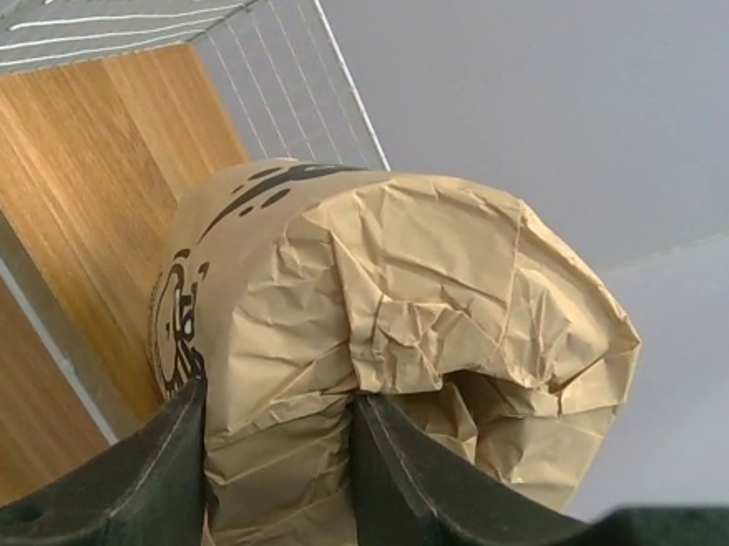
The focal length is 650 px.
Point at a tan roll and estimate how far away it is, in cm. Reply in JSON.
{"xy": [419, 297], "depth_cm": 12.8}
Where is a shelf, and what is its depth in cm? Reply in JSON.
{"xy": [70, 148], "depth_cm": 22.7}
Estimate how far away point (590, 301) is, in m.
0.140
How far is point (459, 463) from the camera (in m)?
0.092
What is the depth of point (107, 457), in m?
0.095
